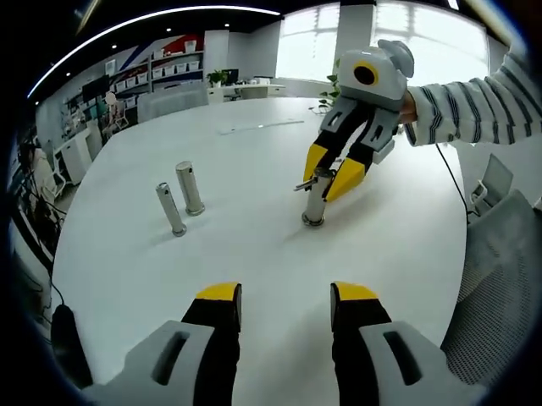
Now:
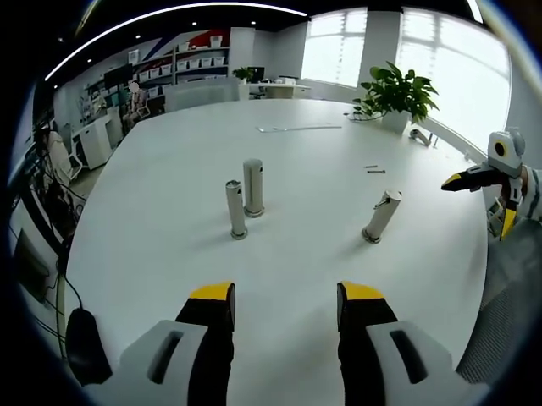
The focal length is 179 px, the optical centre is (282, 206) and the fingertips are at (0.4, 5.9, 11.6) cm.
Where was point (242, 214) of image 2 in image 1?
[177, 213]
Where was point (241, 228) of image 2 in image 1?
[179, 226]
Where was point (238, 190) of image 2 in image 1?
[165, 191]
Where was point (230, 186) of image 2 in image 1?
[160, 187]
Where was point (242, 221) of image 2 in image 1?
[179, 219]
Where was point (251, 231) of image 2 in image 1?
[190, 228]
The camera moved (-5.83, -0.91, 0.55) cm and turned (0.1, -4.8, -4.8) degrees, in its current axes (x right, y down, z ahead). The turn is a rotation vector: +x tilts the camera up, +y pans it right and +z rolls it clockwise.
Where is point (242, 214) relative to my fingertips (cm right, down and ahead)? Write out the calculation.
Same point in image 1: (177, 213)
Lens distortion: too large to triangulate
Estimated depth ≈ 16.6 cm
Right of the camera = (x − centre x) × depth ÷ focal length = (242 − 282) × 16.6 ÷ 179 = -3.7 cm
Down from the camera = (y − centre y) × depth ÷ focal length = (214 − 206) × 16.6 ÷ 179 = 0.7 cm
From the fingertips = (right, down, depth) − fingertips = (-3.7, 0.7, 16.6) − (0.4, 5.9, 11.6) = (-4.1, -5.2, 5.0) cm
Between the fingers? no
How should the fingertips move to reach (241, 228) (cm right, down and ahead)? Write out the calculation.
Same point in image 1: (179, 226)
Lens distortion: too large to triangulate
Estimated depth ≈ 17.7 cm
Right of the camera = (x − centre x) × depth ÷ focal length = (241 − 282) × 17.7 ÷ 179 = -4.1 cm
Down from the camera = (y − centre y) × depth ÷ focal length = (228 − 206) × 17.7 ÷ 179 = 2.2 cm
From the fingertips = (right, down, depth) − fingertips = (-4.1, 2.2, 17.7) − (0.4, 5.9, 11.6) = (-4.5, -3.7, 6.1) cm
Between the fingers? no
